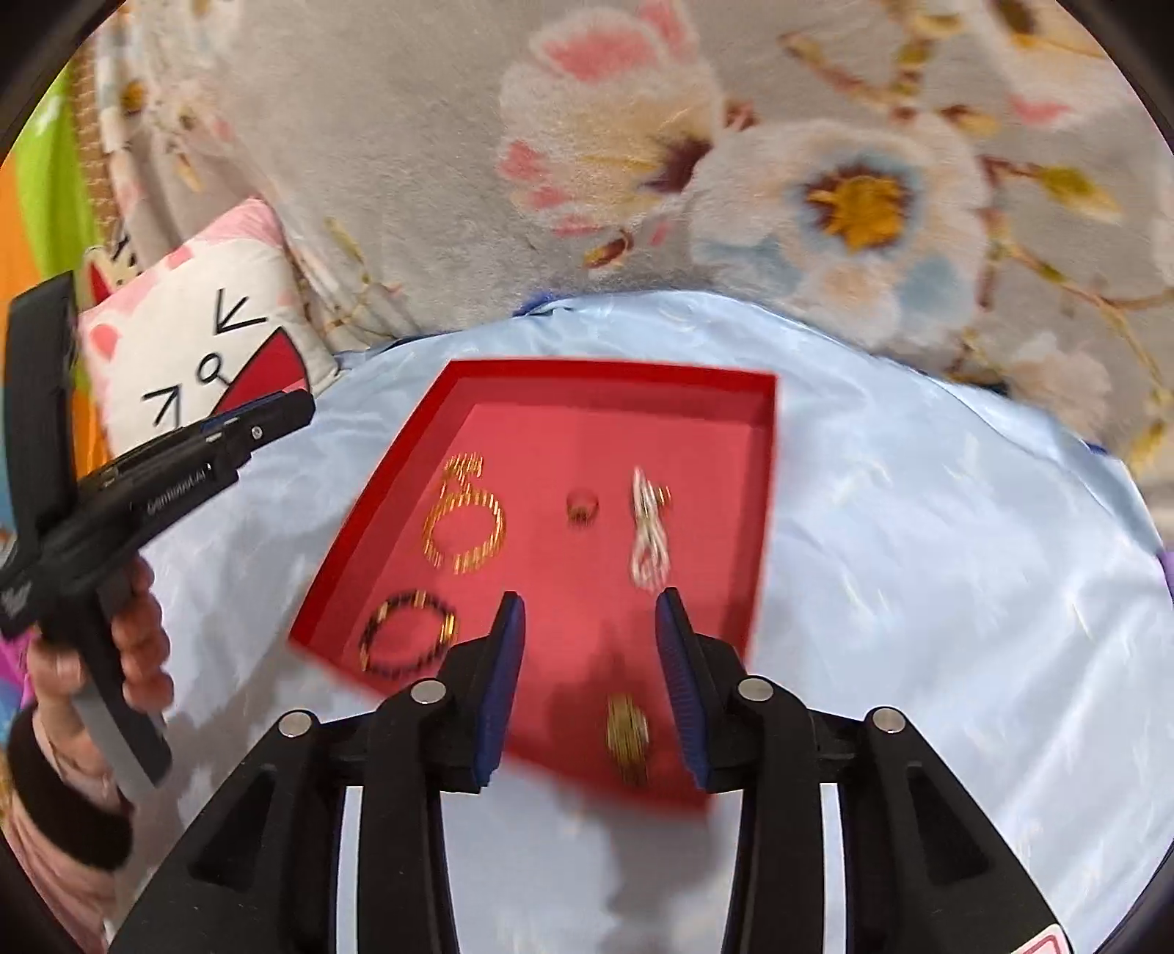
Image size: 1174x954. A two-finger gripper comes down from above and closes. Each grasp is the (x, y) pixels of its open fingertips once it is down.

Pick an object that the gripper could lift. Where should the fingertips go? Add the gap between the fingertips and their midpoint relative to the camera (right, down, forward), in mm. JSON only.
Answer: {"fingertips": [[603, 516], [701, 531]], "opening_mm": 60, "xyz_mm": [36, 18, 265]}

